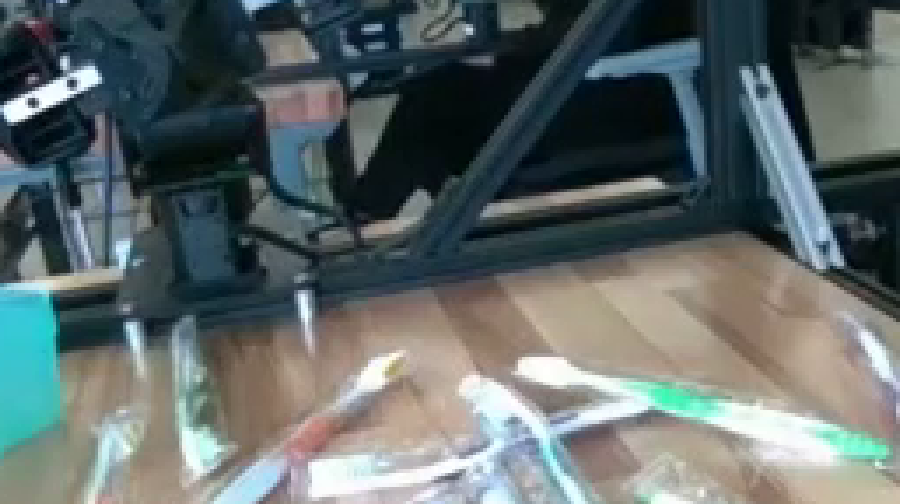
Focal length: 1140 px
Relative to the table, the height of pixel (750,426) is 0.00 metres.
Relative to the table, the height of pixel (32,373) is 0.03 metres.
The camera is 0.24 metres above the table.
